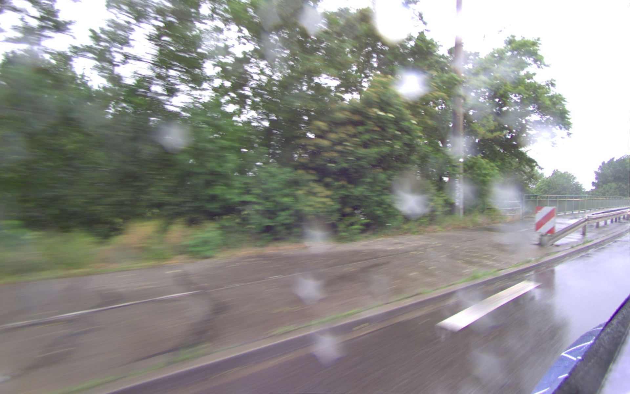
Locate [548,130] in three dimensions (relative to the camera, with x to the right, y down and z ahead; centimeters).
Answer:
(1334, -338, 1827)

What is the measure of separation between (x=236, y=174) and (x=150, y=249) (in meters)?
2.93

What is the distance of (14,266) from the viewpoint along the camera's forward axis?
5.12 metres

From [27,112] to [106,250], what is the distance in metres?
3.59

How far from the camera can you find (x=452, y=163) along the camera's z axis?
13120 mm

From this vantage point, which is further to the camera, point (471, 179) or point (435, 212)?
point (471, 179)

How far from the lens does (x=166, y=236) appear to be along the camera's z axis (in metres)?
6.87

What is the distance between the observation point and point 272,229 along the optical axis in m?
8.22

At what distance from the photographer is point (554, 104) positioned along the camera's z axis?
14.8 m

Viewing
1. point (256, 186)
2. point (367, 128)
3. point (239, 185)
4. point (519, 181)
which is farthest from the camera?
point (519, 181)

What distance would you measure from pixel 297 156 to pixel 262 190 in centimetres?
209

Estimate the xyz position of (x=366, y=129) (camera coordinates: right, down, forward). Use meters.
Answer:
(1.54, -1.71, 9.06)

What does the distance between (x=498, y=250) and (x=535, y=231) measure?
15.0 ft

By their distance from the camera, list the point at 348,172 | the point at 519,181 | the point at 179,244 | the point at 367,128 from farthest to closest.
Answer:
the point at 519,181 > the point at 348,172 > the point at 367,128 > the point at 179,244

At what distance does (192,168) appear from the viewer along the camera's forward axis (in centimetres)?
680

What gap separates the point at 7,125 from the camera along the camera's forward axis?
30.0 feet

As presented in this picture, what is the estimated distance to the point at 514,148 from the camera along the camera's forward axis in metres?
19.1

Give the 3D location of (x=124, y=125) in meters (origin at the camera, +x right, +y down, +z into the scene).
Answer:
(-3.80, -1.33, 6.66)

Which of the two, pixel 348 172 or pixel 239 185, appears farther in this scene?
pixel 348 172

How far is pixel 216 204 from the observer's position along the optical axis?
23.9 feet

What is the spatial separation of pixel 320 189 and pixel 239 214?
221 cm

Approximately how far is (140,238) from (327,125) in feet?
17.6

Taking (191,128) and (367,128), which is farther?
(367,128)
